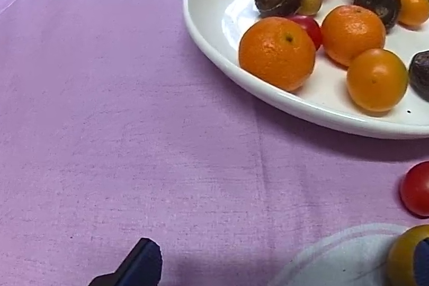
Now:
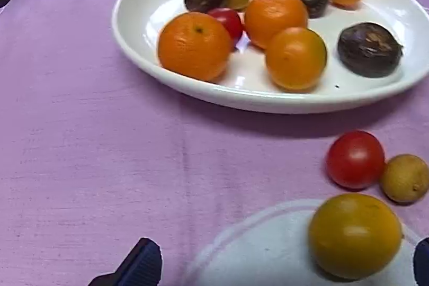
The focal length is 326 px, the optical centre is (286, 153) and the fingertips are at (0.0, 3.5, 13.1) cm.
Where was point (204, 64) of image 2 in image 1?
[291, 75]
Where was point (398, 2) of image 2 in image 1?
out of view
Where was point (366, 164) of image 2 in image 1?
out of view
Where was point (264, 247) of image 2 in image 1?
[342, 268]
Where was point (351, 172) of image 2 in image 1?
[426, 202]
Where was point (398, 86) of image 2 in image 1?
out of view
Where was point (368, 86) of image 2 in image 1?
out of view
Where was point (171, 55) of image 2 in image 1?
[259, 61]
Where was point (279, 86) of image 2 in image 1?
[359, 106]
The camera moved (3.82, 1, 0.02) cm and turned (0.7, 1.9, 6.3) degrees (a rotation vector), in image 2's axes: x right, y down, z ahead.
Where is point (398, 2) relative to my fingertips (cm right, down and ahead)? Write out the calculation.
Match in image 1: out of view, so can't triangulate
Depth ≈ 27.3 cm
Right of the camera ≈ 10.6 cm
Down from the camera ≈ -14.3 cm
From the fingertips = (right, down, depth) − fingertips = (10.6, -14.3, 27.3) − (0.0, 3.5, 13.1) = (10.6, -17.8, 14.2) cm
Between the fingers? no
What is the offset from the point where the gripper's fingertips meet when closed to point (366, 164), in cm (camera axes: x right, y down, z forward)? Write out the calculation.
Match in image 1: out of view, so can't triangulate
Depth ≈ 16.0 cm
Right of the camera = (x − centre x) × depth ÷ focal length = (366 − 286) × 16.0 ÷ 326 = 3.9 cm
Down from the camera = (y − centre y) × depth ÷ focal length = (164 − 153) × 16.0 ÷ 326 = 0.5 cm
From the fingertips = (right, down, depth) − fingertips = (3.9, 0.5, 16.0) − (0.0, 3.5, 13.1) = (3.9, -3.0, 2.9) cm
Between the fingers? no
